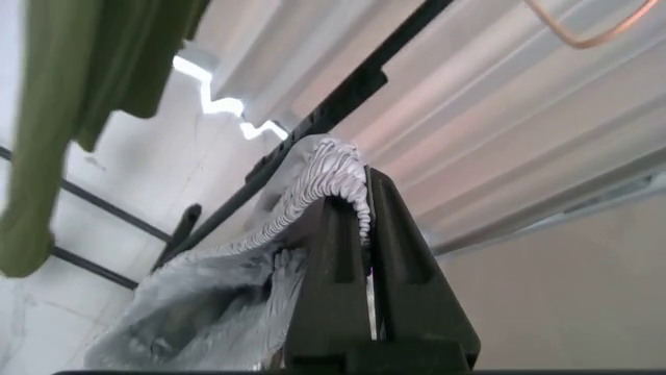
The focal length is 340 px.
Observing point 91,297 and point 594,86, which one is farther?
point 594,86

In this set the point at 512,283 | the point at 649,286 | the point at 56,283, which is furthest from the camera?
the point at 512,283

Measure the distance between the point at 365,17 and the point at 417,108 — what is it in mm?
361

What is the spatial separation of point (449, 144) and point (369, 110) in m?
0.321

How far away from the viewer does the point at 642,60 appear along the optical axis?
936 mm

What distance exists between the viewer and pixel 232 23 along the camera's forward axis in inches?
42.29

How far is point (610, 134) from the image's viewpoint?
3.682 feet

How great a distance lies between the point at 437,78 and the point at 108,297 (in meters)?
1.087

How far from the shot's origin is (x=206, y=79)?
1210 mm

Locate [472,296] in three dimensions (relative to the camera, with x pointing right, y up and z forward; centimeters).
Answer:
(52.8, -40.7, 122.3)

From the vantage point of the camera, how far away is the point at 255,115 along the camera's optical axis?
1198 millimetres

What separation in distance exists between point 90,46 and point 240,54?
30.94 inches

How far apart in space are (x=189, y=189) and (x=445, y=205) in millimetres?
1039

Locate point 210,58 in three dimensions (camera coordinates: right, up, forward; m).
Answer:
(-0.411, 0.440, 1.172)

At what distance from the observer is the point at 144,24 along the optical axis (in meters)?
0.385

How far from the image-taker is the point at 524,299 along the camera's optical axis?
109.4 cm

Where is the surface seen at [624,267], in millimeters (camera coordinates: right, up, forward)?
(857, -238, 955)

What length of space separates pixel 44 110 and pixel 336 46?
0.815 metres

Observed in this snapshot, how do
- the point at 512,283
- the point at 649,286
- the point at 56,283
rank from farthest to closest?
the point at 512,283, the point at 649,286, the point at 56,283

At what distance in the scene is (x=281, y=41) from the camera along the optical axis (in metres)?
1.039

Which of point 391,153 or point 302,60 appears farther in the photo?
point 391,153

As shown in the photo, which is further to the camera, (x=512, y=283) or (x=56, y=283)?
(x=512, y=283)

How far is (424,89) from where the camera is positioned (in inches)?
44.26
